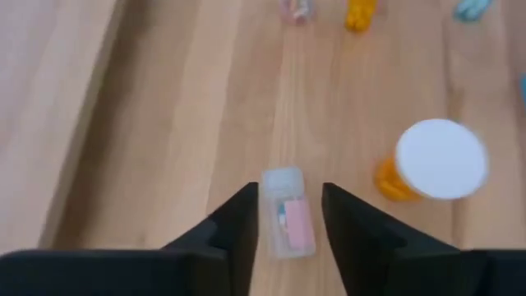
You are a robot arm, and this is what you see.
Input: After swapping the positions of the white cap at (440, 150) and the bottle at (291, 233) in an editor, which side of the bottle at (291, 233) is the white cap at (440, 150) on, left or right?
A: right B: left
Output: B
Input: If the arm picks up objects in order from the left of the image to the right, which does it grab first, the bottle at (291, 233) or the white cap at (440, 150)?
A: the white cap B: the bottle
Output: B
Input: When a scanner sweeps this picture from top to bottom, does it reach the white cap at (440, 150) earlier than the bottle at (291, 233)?
A: no B: yes
Output: B
